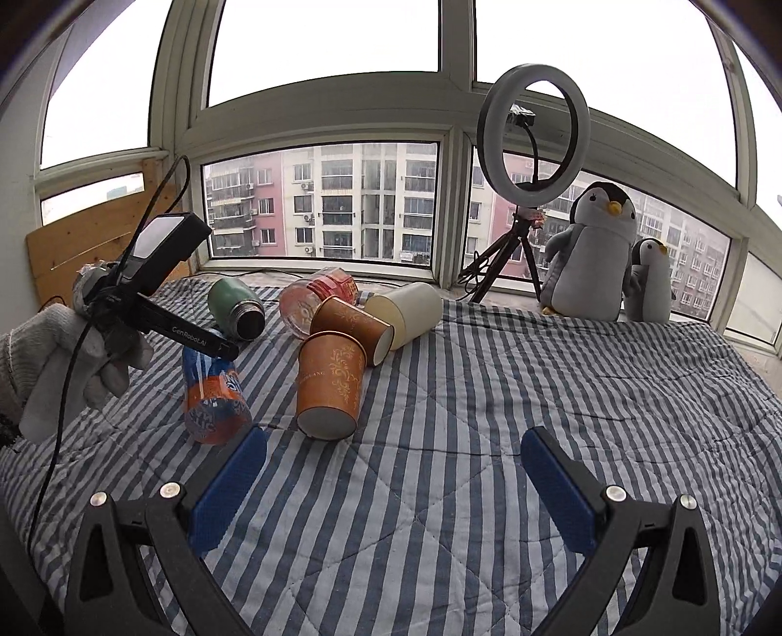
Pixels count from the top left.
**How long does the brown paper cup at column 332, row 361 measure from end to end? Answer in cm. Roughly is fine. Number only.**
10

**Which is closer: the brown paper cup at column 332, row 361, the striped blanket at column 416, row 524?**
striped blanket

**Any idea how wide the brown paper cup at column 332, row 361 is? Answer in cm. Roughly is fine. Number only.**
6

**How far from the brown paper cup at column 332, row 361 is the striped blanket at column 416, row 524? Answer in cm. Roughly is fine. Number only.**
16

